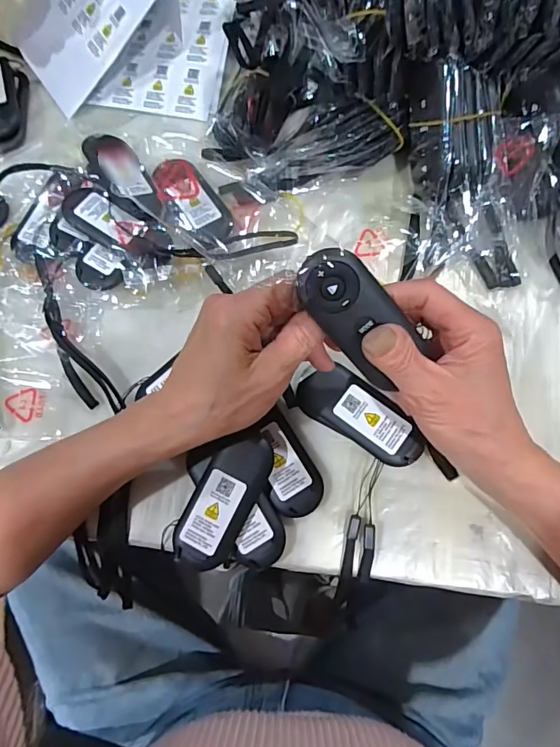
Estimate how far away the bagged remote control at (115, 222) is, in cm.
35.7
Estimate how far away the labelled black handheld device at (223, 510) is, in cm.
30.5
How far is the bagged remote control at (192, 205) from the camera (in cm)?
38.0
